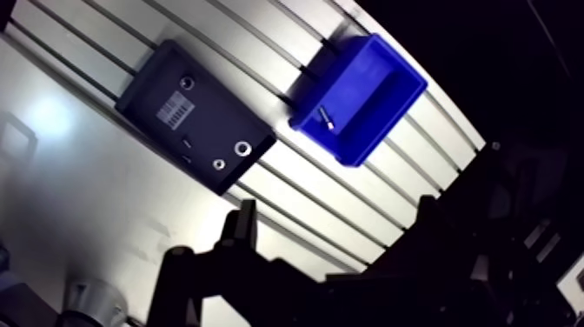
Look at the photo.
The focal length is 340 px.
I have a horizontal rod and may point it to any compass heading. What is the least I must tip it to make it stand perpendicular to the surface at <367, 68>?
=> 88 degrees.
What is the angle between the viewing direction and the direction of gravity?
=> 24 degrees.
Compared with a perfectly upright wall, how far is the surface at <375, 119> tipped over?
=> 6 degrees.
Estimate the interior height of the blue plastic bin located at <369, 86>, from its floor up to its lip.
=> 7.1 centimetres.
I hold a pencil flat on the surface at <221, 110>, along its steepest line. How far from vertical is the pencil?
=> 89 degrees.
